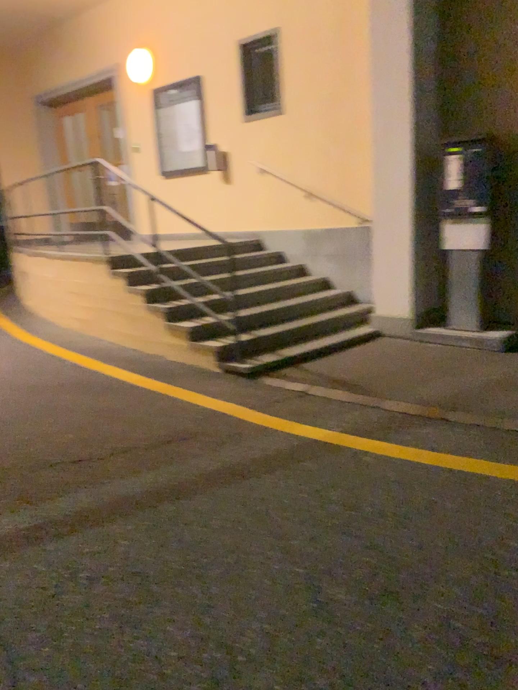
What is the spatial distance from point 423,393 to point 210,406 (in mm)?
1493

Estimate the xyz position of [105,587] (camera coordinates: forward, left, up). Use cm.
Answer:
(226, 60, -98)

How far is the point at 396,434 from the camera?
3459mm

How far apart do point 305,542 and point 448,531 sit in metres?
0.62

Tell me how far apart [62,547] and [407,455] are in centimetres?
183

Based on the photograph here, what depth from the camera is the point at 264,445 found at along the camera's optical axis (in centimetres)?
345

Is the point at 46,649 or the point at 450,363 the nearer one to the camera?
the point at 46,649

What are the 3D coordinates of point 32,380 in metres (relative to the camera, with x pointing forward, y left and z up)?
(4.74, 1.86, -0.35)

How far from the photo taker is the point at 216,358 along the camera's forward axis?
4816mm

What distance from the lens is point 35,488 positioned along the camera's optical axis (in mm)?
2998

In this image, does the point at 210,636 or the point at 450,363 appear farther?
the point at 450,363

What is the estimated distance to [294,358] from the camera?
15.9ft

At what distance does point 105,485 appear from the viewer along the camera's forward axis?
9.90 ft

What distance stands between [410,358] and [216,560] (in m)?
2.82

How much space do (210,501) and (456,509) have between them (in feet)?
3.80

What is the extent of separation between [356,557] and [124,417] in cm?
207

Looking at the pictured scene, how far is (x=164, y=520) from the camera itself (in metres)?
2.69

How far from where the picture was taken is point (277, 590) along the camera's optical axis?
2.19 m

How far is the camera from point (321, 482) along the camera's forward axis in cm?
296

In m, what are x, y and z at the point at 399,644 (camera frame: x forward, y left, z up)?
(1.91, -0.47, -1.02)
